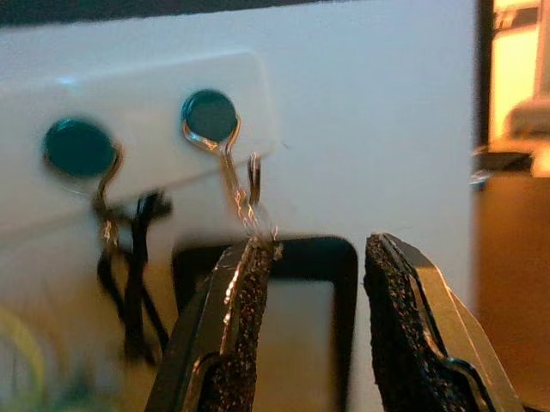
Determine whether the point at (55,59) is positioned at a distance of less than 8 cm from the camera. Answer in JSON.
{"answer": false}
Measured from the camera, is the point at (284,46) farther than the point at (78,120)? Answer in JSON.
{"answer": true}
Estimate the distance between the camera and the point at (320,16). (in cm) Answer in JSON.
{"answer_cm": 15}
the point at (82,73) vs the point at (214,204), which is further away
Answer in JSON.
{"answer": "point at (214,204)"}
From the point at (55,59), how far is the point at (320,16), in cm? Answer in JSON.
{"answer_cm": 10}
